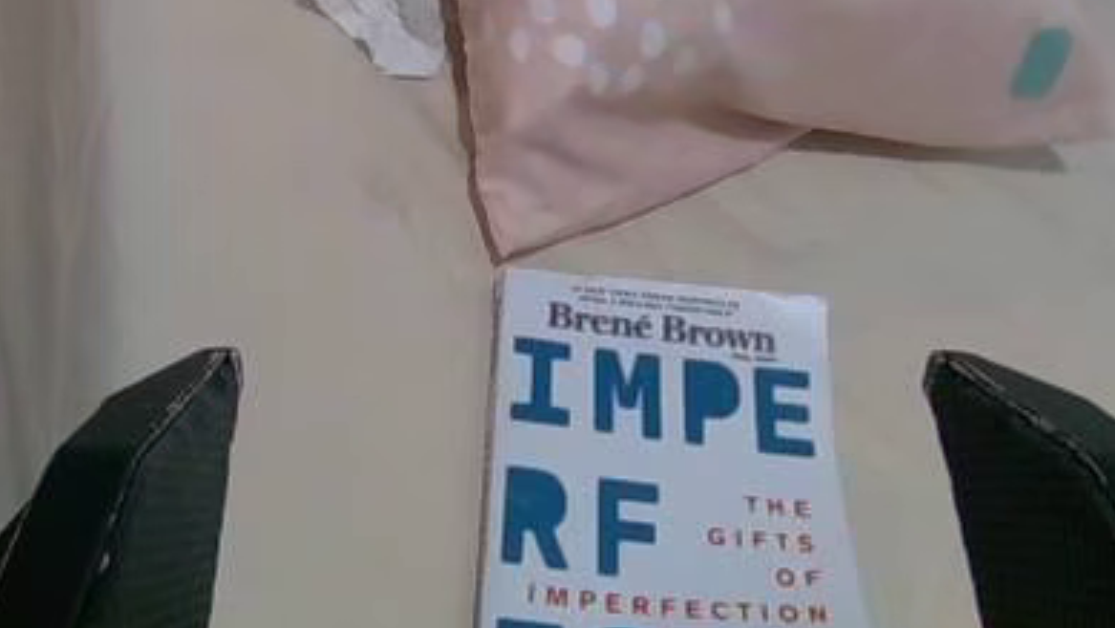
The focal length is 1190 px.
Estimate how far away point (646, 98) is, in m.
0.570
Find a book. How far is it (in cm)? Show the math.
Location: (660, 520)
Endpoints: (485, 504), (845, 525)
Size in the image = √((845 - 485)² + (525 - 504)²) = 361 px
Physical size ≈ 14.8 cm
Depth = focal length · physical size / size in the image = 1190 · 14.8 / 361 = 48.8 cm
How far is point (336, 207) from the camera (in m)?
0.523
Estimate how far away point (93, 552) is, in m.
0.077
